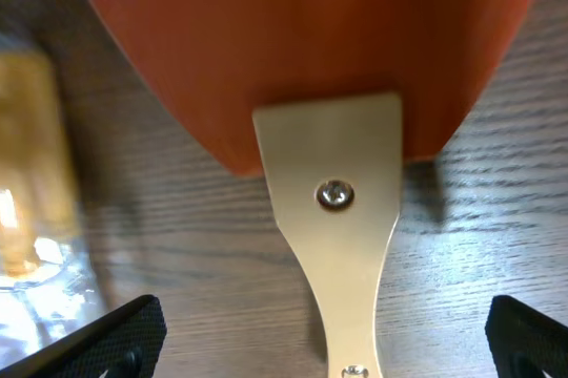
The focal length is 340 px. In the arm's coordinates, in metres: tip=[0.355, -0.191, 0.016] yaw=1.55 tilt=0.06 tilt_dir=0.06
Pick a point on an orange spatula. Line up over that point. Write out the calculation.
Orange spatula: pixel (351, 77)
Spot straight below the gripper: (321, 289)
Offset right in the image ≈ 0.007 m
Offset up in the image ≈ 0.062 m
Image right, in the arm's axes = (cos(yaw), sin(yaw)) = (cos(1.55), sin(1.55)) = (0.021, 1.000)
Image up, in the arm's axes = (-sin(yaw), cos(yaw)) = (-1.000, 0.021)
Move = offset right × image right + offset up × image up = 0.007 × (0.021, 1.000) + 0.062 × (-1.000, 0.021) = (-0.062, 0.008) m
Goal = tip + move = (0.355, -0.191) + (-0.062, 0.008) = (0.293, -0.183) m
Length of the move = √((-0.062)² + 0.008²) = 0.063 m
Lined up before the move (within 0.02 m)? 0.063 ≥ 0.02, so no
